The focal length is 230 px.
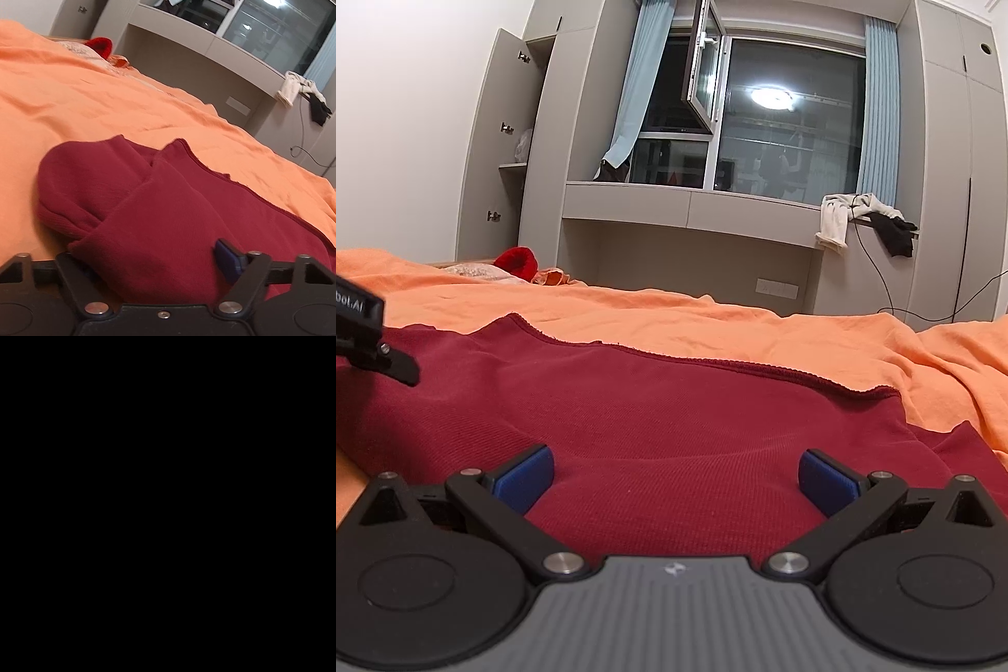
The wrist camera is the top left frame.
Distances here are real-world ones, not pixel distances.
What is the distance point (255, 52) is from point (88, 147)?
2.64 meters

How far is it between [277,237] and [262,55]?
2.56m

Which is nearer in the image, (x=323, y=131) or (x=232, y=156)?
(x=232, y=156)

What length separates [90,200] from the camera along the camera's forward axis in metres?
0.12

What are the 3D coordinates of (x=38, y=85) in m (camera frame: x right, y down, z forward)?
(-0.212, -0.141, 0.316)

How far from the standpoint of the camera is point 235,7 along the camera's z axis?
1.89 meters

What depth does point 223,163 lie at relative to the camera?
0.39m

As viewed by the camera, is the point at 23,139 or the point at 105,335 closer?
the point at 105,335

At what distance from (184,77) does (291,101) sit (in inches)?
43.43

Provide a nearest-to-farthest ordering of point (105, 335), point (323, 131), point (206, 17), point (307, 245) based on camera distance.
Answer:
point (105, 335)
point (307, 245)
point (323, 131)
point (206, 17)

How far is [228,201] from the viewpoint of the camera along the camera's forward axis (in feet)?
0.90

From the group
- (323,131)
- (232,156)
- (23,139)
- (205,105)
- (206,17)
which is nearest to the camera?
(23,139)

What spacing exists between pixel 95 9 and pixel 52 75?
202.9cm

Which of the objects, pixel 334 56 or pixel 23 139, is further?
pixel 334 56

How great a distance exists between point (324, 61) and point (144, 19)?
5.693 feet

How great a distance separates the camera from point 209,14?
206.4 cm

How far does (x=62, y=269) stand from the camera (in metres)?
0.08

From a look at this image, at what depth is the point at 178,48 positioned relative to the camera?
206.6cm

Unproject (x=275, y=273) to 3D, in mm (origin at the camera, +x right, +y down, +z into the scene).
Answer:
(49, 47, 87)

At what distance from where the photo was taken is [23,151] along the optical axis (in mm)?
163

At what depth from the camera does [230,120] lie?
89.06 inches

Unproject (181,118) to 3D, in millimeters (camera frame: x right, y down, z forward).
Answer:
(30, -111, 503)

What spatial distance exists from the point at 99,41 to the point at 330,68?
2.10 meters
